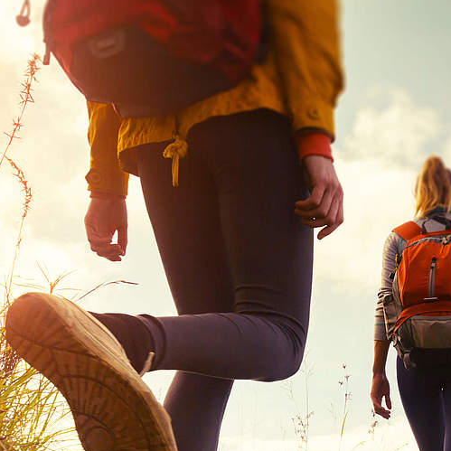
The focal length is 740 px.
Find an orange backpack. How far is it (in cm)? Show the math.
Pixel: (437, 294)
Edge pixels: (437, 215), (437, 354)
Apparent size = 354 - 215 = 139 px
True size ~ 49.6 cm
Distance = focal length * true size / apparent size = 740 * 49.6 / 139 = 264.1 cm
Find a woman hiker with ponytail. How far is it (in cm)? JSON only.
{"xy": [443, 356], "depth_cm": 254.8}
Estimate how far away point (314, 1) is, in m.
1.370
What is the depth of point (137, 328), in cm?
136.4
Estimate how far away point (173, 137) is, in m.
1.547
